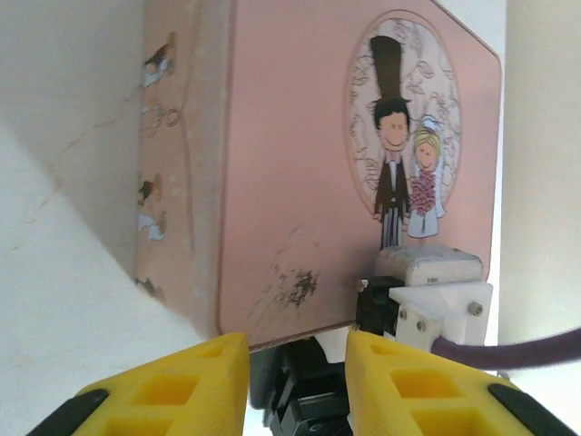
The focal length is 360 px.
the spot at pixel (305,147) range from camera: 14.4 cm
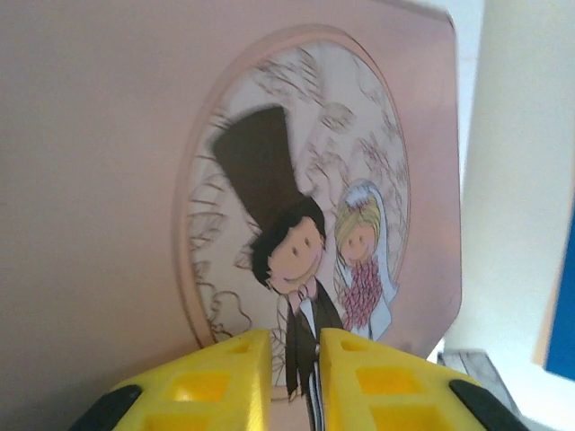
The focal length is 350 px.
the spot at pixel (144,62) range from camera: 6.2 cm
